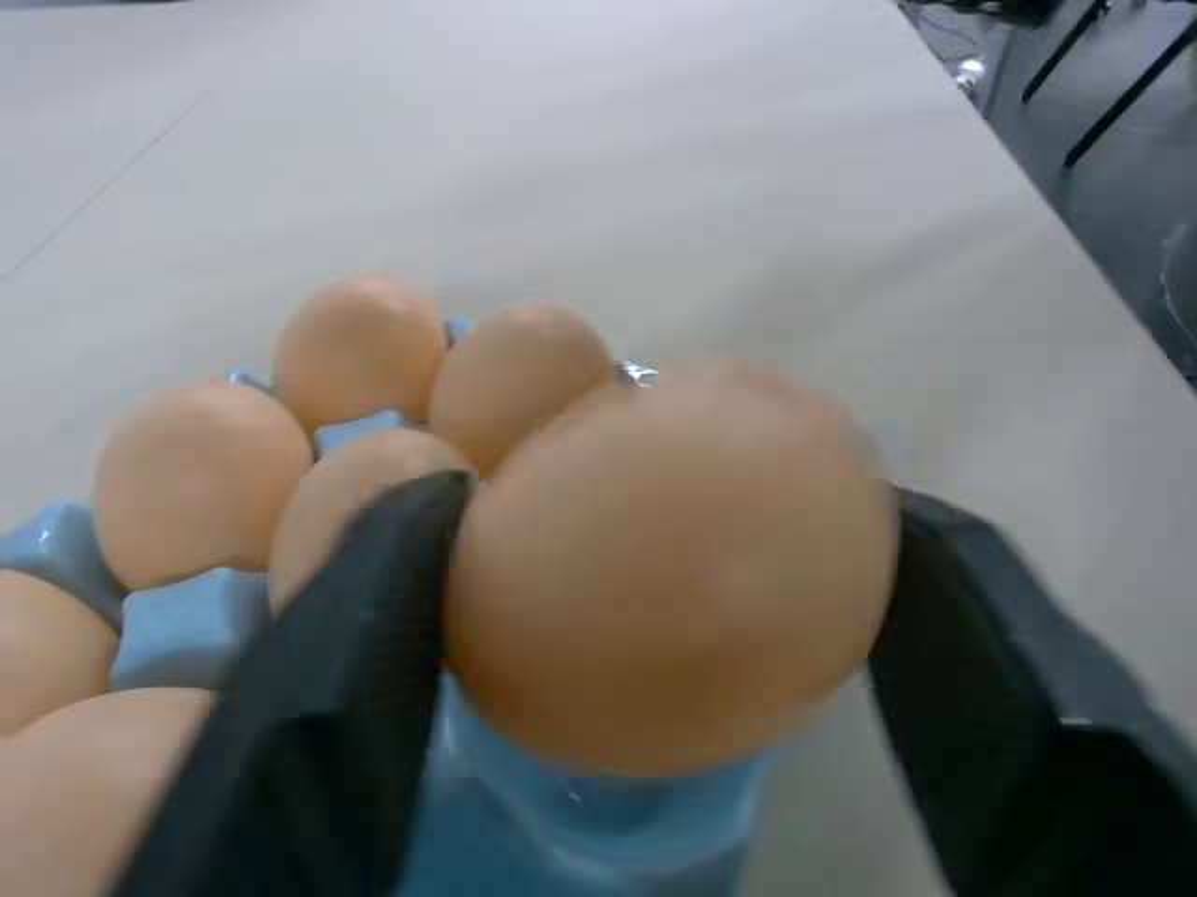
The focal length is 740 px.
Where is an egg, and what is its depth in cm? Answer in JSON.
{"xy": [670, 580], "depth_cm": 7.2}
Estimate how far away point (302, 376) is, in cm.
14.6
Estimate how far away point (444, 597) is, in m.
0.082
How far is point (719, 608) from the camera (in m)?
0.072
